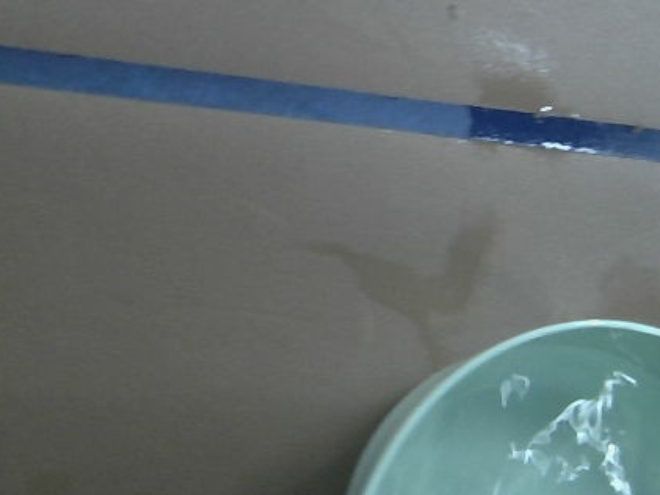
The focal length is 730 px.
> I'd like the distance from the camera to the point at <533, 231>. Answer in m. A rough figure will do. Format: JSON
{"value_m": 0.21}
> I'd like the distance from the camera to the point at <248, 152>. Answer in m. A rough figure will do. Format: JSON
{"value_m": 0.19}
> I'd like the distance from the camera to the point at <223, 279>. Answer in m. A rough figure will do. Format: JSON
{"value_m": 0.19}
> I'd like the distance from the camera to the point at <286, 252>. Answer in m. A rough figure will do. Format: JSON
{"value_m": 0.19}
